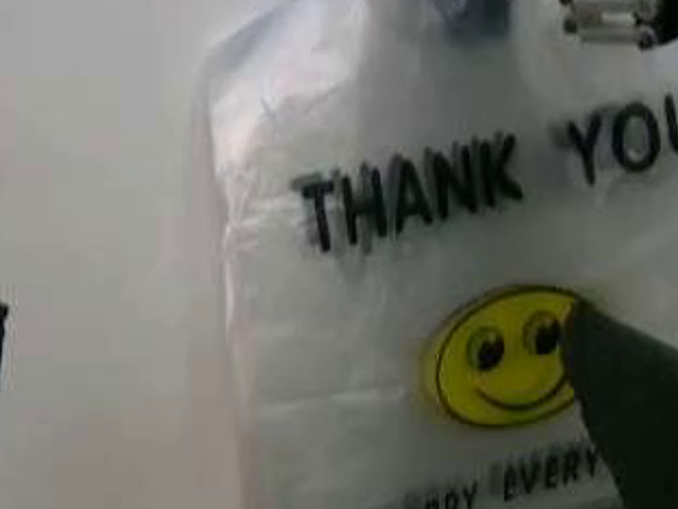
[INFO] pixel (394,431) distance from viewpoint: 41.4 centimeters.
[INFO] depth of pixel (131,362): 40.3 centimeters.
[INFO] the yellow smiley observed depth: 43.7 centimeters.
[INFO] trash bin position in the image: No trash bin in view.
